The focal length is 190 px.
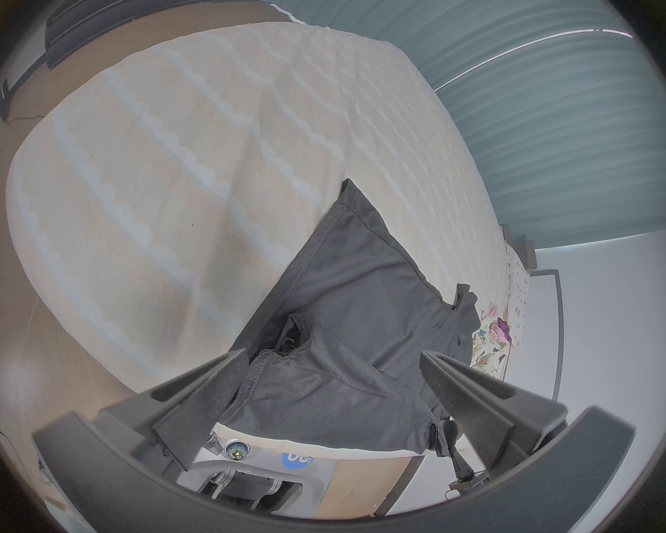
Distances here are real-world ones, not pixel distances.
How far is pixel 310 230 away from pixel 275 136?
122mm

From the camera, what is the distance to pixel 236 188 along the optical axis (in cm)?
15.7

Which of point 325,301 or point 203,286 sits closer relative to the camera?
point 203,286

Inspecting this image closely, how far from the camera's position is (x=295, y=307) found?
0.586 ft

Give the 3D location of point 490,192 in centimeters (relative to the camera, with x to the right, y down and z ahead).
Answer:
(132.4, -61.7, 121.9)

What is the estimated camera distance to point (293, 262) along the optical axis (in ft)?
0.595

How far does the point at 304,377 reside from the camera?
0.174 metres

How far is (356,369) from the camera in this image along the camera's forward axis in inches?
8.09

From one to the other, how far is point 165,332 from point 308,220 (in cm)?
17.1

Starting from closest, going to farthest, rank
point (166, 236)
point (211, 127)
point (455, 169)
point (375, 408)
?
point (166, 236)
point (211, 127)
point (375, 408)
point (455, 169)

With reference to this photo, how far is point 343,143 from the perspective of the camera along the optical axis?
24.2 cm

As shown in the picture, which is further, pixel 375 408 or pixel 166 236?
pixel 375 408

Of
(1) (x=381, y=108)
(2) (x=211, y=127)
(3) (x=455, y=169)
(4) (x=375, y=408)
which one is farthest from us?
(3) (x=455, y=169)

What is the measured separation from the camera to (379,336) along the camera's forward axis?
0.778ft

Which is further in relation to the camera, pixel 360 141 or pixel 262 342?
pixel 360 141

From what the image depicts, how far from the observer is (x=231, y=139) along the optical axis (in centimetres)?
15.5

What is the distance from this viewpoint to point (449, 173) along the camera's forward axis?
0.501 m

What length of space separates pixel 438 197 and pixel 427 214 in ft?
0.340

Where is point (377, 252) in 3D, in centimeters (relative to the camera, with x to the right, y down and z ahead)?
(5.9, -1.8, 24.4)

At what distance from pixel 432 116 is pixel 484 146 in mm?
913

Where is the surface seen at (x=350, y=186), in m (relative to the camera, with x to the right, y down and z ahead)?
(0.022, -0.100, 0.223)

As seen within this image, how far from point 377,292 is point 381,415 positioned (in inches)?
7.33

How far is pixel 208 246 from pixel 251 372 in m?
0.117
